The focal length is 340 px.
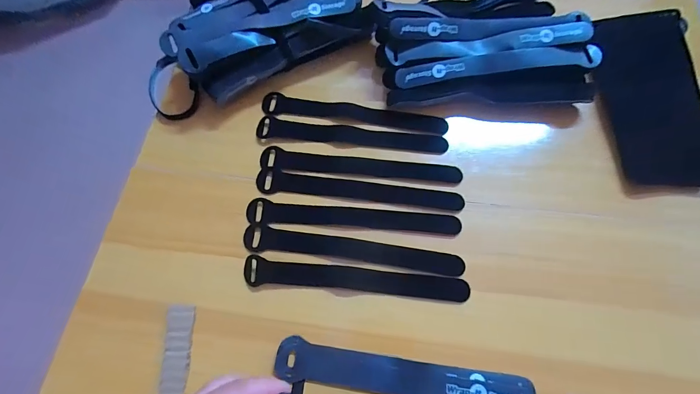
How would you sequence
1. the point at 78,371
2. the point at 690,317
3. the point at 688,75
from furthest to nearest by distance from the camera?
the point at 690,317 > the point at 688,75 > the point at 78,371

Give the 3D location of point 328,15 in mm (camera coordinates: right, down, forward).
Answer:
(-23, -190, 357)

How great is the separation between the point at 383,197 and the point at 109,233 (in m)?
0.27

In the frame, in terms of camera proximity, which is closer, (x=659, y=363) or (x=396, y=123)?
(x=396, y=123)

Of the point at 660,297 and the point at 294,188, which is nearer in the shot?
the point at 294,188

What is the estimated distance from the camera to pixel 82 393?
30.6 cm

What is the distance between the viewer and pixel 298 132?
1.184 feet

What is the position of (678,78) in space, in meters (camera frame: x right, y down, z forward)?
(0.344, -0.124, 0.357)

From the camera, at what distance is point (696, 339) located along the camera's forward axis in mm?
414

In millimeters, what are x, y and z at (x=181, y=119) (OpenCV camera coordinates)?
(-179, -83, 362)

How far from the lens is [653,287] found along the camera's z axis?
467 millimetres

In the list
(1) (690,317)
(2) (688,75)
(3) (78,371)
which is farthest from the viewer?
(1) (690,317)

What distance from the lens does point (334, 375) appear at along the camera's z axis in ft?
0.92

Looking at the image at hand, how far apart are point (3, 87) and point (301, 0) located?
47.25 inches

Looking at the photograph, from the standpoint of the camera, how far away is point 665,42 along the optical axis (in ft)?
1.22

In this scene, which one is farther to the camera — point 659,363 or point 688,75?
point 659,363

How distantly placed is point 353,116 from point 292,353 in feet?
0.78

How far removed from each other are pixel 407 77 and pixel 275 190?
6.88 inches

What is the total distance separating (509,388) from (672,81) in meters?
0.36

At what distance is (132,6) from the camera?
117.4 cm

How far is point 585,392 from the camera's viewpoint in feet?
1.74

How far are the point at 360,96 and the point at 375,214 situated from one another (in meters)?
0.13

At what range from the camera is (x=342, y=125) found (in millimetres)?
365
